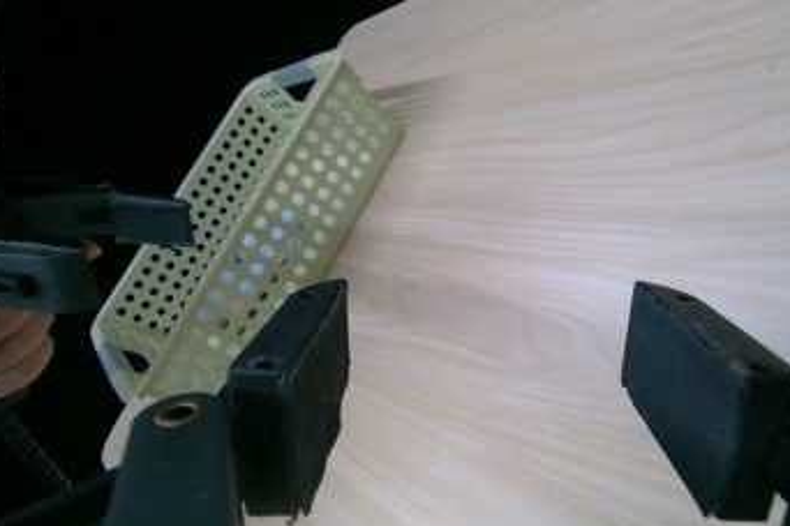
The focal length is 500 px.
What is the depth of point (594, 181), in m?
0.267
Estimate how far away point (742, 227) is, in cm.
20.4
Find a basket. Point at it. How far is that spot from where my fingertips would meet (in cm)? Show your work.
Where the fingertips would meet: at (477, 306), depth: about 11.2 cm
Basket: at (285, 176), depth: about 36.4 cm
Ahead = object depth - fingertip depth = 36.4 - 11.2 = 25.2 cm
Right of the fingertips: about -12.0 cm
Down from the fingertips: about -7.9 cm
Distance = sqrt(ahead^2 + right^2 + down^2) = sqrt(25.2^2 + (-12.0)^2 + (-7.9)^2) = 29.0 cm
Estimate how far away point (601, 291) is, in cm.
23.2
